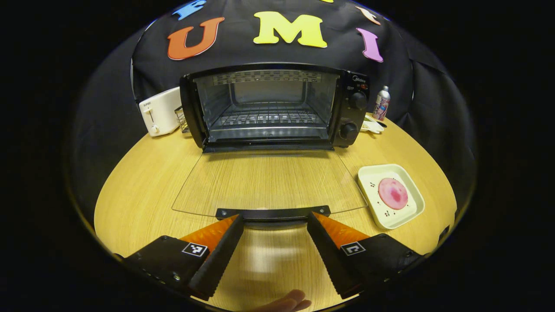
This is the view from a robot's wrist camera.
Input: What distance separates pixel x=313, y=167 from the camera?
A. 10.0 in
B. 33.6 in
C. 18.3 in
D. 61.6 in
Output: A.
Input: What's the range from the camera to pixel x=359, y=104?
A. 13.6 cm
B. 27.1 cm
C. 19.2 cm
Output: C.
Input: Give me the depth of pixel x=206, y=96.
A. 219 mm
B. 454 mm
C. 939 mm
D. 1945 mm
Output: A.
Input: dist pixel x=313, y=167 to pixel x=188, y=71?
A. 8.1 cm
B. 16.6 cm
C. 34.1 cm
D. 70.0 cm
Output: D.
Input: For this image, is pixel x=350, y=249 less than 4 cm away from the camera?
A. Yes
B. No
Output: B.
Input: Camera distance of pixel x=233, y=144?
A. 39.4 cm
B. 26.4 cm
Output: B.
